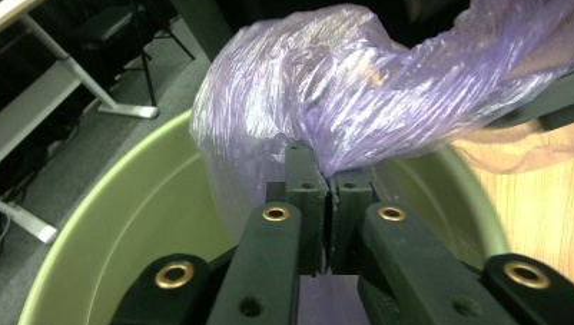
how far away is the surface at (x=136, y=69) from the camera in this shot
2.084 m

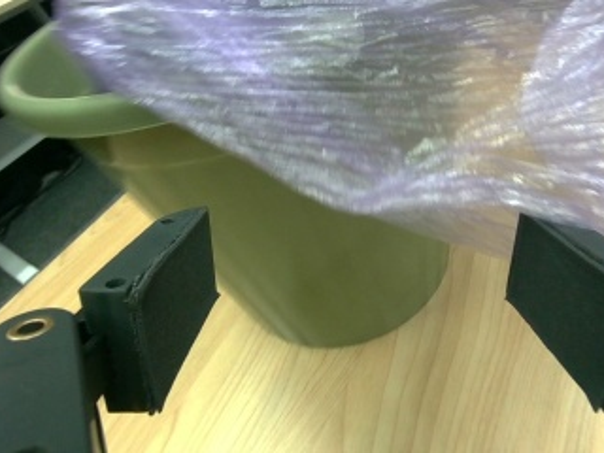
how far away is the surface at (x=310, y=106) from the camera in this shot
0.104 m

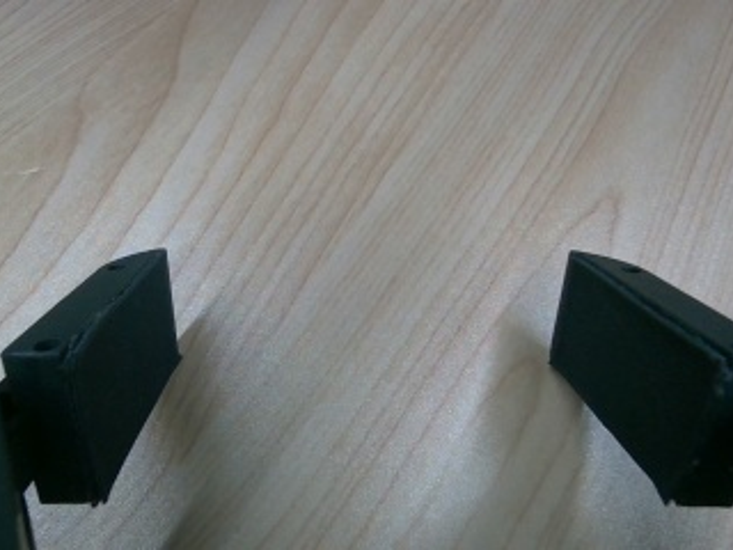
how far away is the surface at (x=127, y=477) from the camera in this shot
0.088 m

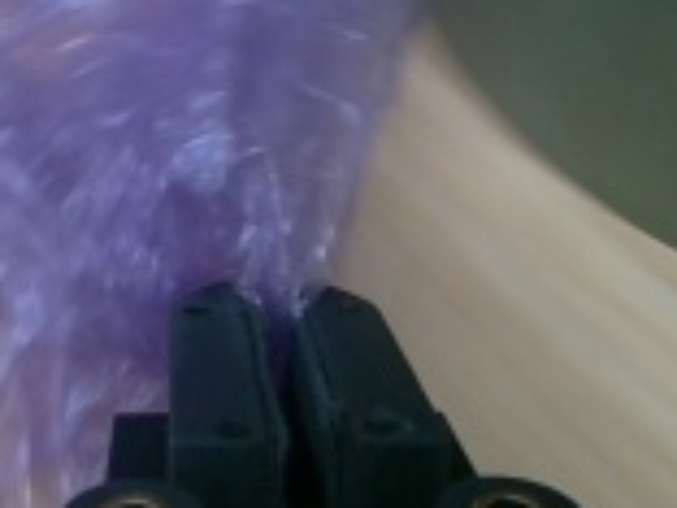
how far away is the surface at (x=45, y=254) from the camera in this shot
0.105 m

